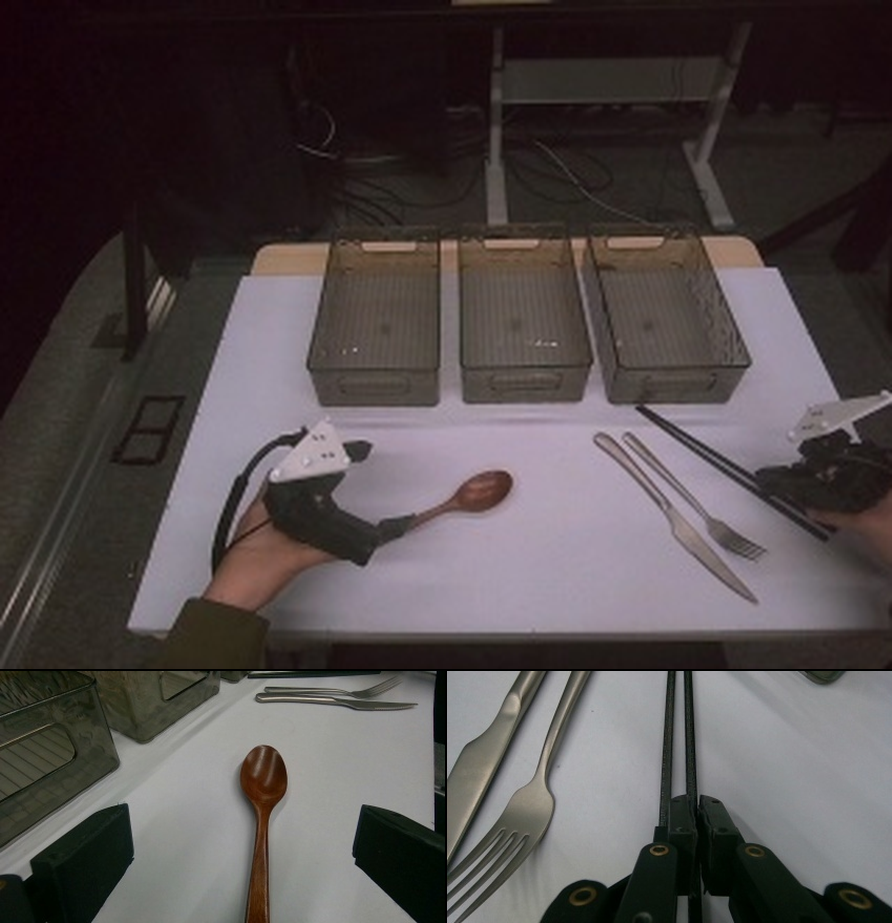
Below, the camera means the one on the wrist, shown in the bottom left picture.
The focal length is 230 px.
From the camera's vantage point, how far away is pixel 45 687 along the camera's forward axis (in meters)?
0.204

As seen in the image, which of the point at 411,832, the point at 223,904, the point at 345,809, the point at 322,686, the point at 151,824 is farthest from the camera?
the point at 322,686

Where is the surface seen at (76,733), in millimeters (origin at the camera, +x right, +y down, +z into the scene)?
(-105, -46, 164)

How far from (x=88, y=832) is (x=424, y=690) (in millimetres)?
494

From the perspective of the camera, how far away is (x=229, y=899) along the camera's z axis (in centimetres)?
14.6

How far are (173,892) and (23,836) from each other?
0.388 ft

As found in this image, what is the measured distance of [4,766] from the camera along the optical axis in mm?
204

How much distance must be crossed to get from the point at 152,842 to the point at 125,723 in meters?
0.130

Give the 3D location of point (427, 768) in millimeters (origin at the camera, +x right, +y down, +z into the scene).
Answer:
(218, -31, 240)

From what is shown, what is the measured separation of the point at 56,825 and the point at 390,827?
205mm

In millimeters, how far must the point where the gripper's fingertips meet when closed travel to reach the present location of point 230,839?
65

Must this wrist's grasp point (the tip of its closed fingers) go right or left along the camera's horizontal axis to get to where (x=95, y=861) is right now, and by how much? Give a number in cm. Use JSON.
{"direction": "left", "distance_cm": 4.7}

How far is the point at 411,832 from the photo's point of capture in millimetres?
65

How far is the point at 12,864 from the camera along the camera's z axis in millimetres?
150

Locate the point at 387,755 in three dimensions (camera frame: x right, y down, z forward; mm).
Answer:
(183, -46, 250)

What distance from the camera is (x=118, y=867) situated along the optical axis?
0.257 ft

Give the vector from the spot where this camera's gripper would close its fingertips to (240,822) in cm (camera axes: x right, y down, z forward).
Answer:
(0.5, 1.3, 7.0)

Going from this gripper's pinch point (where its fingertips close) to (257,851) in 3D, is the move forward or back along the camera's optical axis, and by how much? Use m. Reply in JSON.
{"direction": "forward", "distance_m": 0.044}

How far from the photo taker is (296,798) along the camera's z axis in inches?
8.00

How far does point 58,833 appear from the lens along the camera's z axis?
16.7 cm

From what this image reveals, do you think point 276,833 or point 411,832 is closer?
point 411,832

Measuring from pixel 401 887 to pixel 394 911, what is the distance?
0.109m

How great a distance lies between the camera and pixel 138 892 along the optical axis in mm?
145

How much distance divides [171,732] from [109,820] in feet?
0.639

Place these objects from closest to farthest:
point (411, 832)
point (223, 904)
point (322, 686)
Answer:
point (411, 832) → point (223, 904) → point (322, 686)

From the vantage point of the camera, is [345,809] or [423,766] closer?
[345,809]

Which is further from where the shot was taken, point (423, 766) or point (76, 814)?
point (423, 766)
